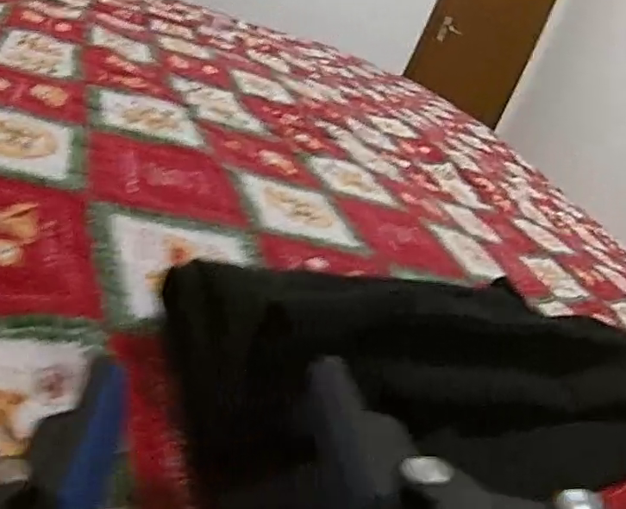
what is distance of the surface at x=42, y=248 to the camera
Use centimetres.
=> ~20.6 centimetres
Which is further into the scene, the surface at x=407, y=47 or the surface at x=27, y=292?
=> the surface at x=407, y=47
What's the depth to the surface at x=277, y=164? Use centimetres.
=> ~43.5 centimetres
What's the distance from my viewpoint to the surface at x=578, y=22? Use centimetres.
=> ~284.1 centimetres
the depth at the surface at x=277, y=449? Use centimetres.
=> ~17.0 centimetres
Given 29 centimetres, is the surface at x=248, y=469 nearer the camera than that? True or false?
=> true
